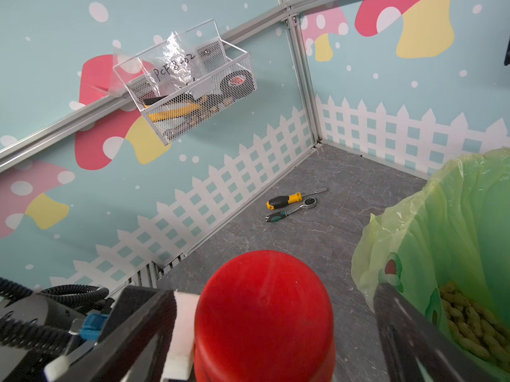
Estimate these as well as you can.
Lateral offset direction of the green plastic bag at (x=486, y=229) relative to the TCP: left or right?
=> right
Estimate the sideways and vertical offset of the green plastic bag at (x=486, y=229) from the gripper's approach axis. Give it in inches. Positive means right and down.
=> (10.2, 2.9)
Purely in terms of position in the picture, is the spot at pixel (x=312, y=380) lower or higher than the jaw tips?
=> lower
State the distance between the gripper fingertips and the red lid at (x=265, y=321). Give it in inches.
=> 0.2
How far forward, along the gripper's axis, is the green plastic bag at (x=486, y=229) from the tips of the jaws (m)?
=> 0.148
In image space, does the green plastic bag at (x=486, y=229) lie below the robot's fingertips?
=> no
